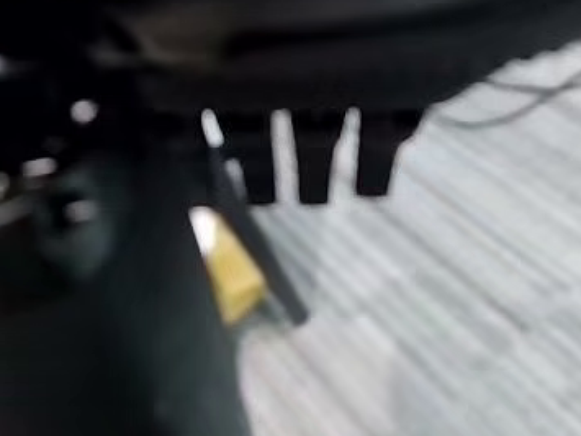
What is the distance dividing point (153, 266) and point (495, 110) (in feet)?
2.291

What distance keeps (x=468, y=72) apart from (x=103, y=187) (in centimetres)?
5.4

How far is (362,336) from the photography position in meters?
0.591

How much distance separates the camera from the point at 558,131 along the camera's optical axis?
0.645m

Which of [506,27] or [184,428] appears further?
[184,428]

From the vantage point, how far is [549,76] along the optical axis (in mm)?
688

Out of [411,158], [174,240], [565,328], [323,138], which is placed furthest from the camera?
[411,158]

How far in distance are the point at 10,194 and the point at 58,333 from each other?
0.021m

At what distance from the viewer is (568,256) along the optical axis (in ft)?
1.870

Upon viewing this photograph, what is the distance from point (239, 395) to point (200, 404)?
0.017 meters

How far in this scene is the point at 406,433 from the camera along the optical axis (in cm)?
53.1

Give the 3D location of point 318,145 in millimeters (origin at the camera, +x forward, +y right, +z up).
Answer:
(110, 6, 16)

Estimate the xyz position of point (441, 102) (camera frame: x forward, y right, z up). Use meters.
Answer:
(0.075, 0.023, 0.018)

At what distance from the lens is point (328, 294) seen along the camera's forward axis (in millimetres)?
627

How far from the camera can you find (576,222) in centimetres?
58.6

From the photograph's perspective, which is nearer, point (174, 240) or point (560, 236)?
point (174, 240)

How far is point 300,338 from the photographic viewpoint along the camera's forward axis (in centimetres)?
61.0

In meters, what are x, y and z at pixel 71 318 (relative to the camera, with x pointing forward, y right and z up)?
(0.073, -0.031, -0.014)

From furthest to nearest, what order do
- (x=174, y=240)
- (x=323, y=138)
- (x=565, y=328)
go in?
1. (x=565, y=328)
2. (x=323, y=138)
3. (x=174, y=240)

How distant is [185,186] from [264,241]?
0.382 metres

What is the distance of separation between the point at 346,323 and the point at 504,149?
315mm

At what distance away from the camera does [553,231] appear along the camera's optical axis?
588 mm

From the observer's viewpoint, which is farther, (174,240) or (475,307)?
(475,307)
